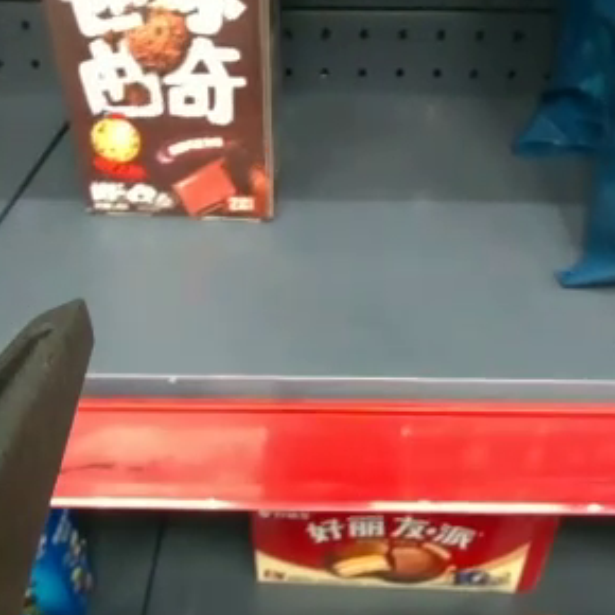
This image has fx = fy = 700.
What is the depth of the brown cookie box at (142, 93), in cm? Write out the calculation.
True span: about 9.1 cm
Edge pixels: (66, 93), (270, 93)
Span in the image = 270 - 66 = 204 px
Depth = focal length * true span / span in the image = 700 * 9.1 / 204 = 31.2 cm
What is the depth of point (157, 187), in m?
0.334
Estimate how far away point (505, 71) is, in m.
0.468
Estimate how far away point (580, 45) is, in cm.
41.9
